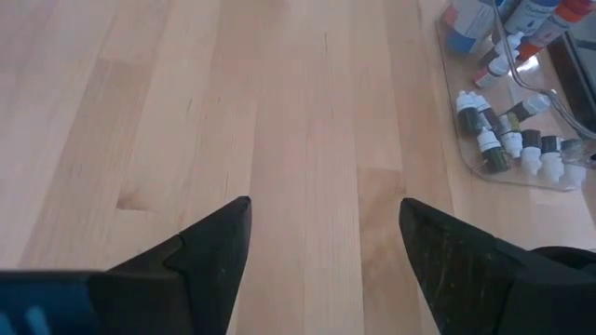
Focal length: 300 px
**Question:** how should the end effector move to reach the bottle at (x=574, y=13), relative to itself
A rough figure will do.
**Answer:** 277 mm to the right, 96 mm up and 251 mm forward, gripper frame.

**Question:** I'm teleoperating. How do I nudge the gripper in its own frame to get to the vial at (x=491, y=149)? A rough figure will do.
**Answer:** The TCP reaches the vial at (x=491, y=149) after a tool-frame translation of 175 mm to the right, 28 mm down and 177 mm forward.

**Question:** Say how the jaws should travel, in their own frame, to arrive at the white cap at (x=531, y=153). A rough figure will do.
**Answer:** The TCP reaches the white cap at (x=531, y=153) after a tool-frame translation of 223 mm to the right, 35 mm down and 187 mm forward.

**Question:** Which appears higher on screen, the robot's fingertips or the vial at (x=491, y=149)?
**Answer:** In the shot, the vial at (x=491, y=149) appears higher than the robot's fingertips.

